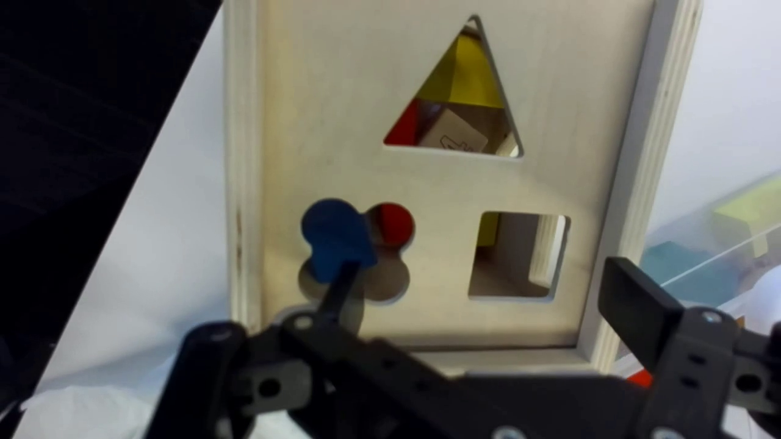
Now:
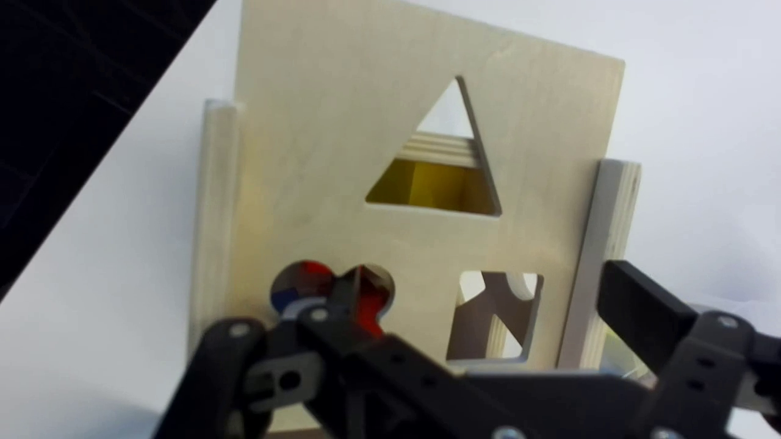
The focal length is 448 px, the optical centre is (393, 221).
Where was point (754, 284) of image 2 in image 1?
out of view
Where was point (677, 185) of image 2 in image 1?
out of view
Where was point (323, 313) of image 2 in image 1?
on the gripper
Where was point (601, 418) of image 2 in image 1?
on the gripper
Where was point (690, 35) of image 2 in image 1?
out of view
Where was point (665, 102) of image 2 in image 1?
out of view
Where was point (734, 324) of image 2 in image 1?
on the gripper
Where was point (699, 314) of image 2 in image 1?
on the gripper
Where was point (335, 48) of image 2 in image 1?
out of view
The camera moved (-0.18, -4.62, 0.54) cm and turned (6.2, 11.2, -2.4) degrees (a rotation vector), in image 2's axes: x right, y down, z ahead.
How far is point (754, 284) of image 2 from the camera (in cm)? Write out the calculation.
Same point in image 1: out of view, so can't triangulate
Estimated depth ≈ 41.9 cm
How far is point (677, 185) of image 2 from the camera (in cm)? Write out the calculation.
Same point in image 1: out of view, so can't triangulate
Estimated depth ≈ 35.7 cm
